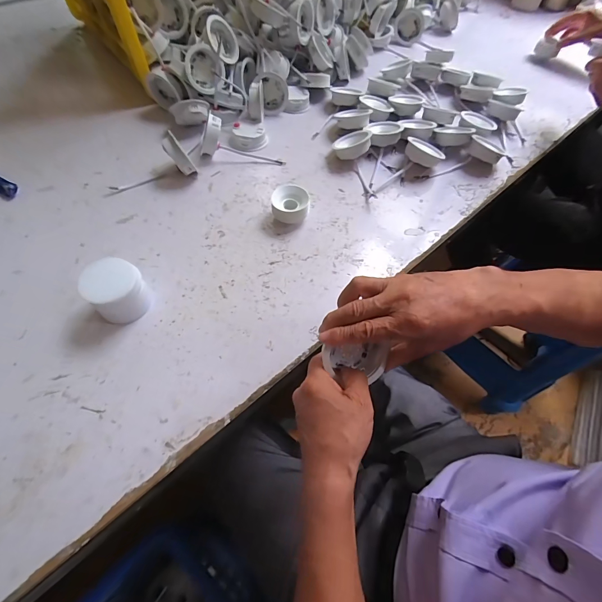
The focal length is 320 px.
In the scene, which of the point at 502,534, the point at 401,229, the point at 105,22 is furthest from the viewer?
the point at 105,22

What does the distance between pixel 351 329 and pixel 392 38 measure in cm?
94.7

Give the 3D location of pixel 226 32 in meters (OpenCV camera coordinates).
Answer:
(-0.141, -0.504, 0.598)

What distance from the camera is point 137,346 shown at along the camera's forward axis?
389 millimetres

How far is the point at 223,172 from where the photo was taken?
0.562m

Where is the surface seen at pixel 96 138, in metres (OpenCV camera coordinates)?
(-0.375, -0.298, 0.583)

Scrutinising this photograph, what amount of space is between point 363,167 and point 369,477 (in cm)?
50.4

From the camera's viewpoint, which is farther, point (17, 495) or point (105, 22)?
point (105, 22)

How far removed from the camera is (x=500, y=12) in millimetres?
1013

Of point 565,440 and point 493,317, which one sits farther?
point 565,440

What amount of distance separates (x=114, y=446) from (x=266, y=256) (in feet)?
0.964

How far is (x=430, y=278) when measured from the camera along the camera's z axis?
28.4 centimetres

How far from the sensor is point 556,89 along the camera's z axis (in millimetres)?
775

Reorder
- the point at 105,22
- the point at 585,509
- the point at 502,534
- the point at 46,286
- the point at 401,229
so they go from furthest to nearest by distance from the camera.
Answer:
the point at 105,22
the point at 401,229
the point at 46,286
the point at 502,534
the point at 585,509

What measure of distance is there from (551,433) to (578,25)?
4.062 feet

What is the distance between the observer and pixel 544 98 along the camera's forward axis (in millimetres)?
756

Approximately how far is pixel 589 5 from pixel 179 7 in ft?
4.035

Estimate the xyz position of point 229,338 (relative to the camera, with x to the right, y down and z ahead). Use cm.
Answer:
(-8.9, 4.8, 40.0)

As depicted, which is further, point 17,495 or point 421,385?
point 421,385

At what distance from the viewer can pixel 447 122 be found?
636 millimetres

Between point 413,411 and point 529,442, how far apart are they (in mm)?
944

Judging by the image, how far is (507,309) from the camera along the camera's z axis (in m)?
0.274

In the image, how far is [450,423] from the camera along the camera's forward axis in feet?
1.556
